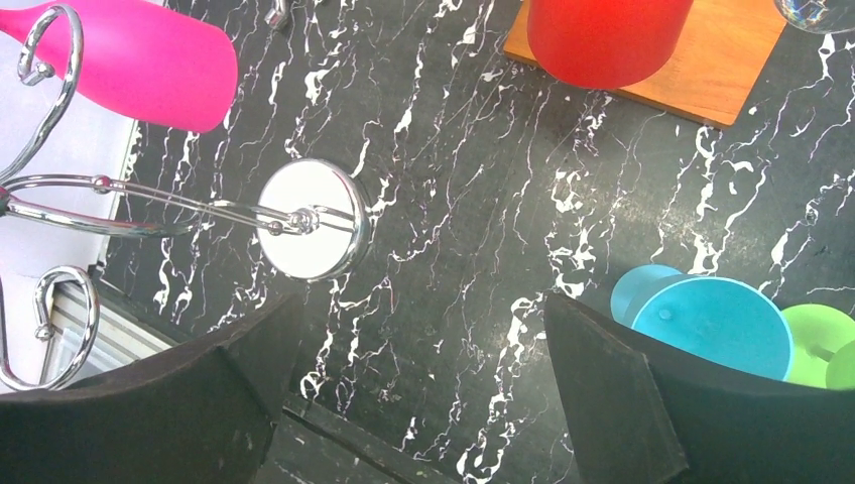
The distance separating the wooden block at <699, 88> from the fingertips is 361 millimetres.
